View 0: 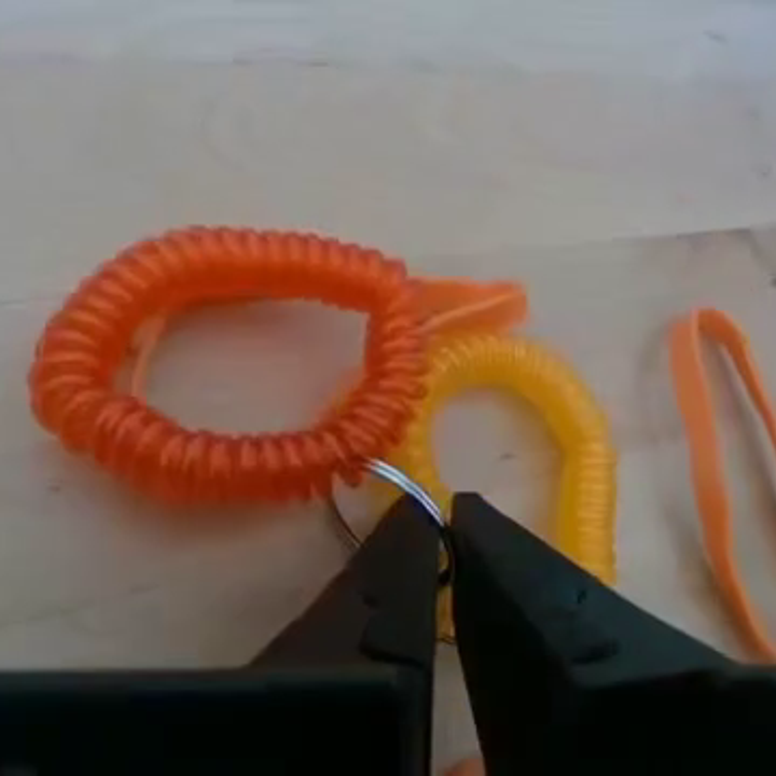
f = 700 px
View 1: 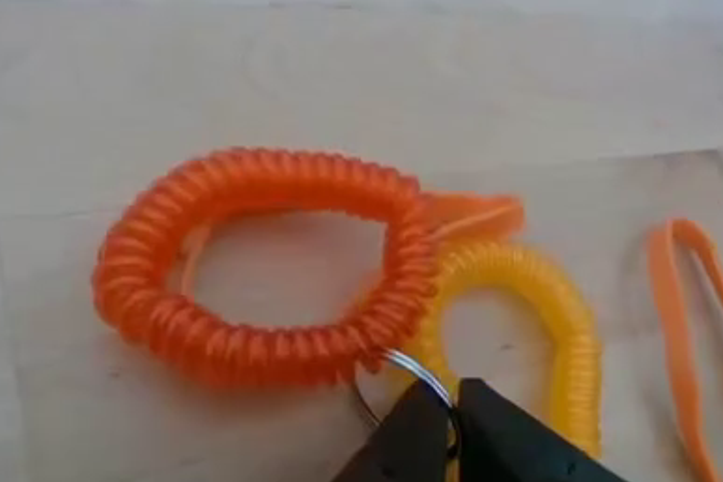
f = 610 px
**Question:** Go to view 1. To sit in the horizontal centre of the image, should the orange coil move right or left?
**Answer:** Right.

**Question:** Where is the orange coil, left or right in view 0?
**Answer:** Left.

